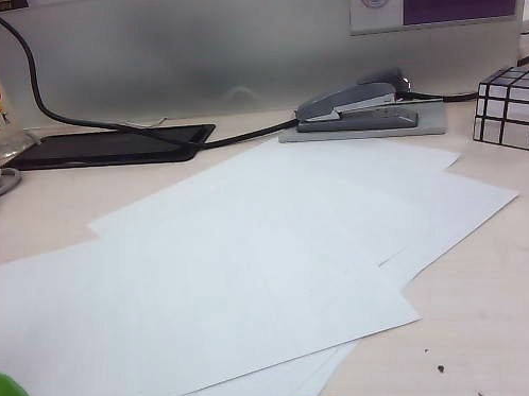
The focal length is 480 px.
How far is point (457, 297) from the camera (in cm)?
30.6
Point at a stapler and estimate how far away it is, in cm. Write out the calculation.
Location: (365, 107)
Opposite edges: (299, 107), (441, 100)
Size in pixels = sqrt((441 - 299)^2 + (107 - 100)^2) = 142 px
Actual size: about 17.0 cm
Distance = focal length * actual size / size in pixels = 480 * 17.0 / 142 = 57.5 cm
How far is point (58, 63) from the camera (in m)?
0.684
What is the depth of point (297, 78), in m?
0.629
